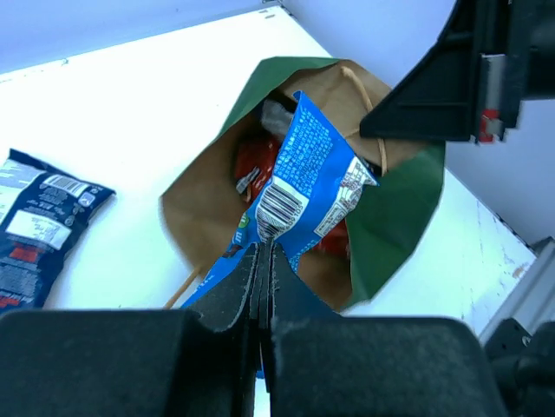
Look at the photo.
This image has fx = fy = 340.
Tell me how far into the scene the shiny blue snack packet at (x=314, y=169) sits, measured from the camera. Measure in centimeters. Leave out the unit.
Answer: 15.1
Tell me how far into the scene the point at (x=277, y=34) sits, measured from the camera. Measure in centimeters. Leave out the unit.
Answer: 67.8
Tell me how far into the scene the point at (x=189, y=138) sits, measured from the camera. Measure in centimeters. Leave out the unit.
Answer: 50.6
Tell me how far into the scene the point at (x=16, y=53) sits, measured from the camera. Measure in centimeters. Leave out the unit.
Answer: 50.3
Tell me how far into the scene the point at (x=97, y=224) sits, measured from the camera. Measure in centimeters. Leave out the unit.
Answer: 41.2
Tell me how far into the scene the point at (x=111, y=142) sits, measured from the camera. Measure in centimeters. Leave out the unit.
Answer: 47.0
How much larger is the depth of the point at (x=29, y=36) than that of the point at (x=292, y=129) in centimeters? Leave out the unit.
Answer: 35.5
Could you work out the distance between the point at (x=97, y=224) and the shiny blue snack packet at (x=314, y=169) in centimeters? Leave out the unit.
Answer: 35.7
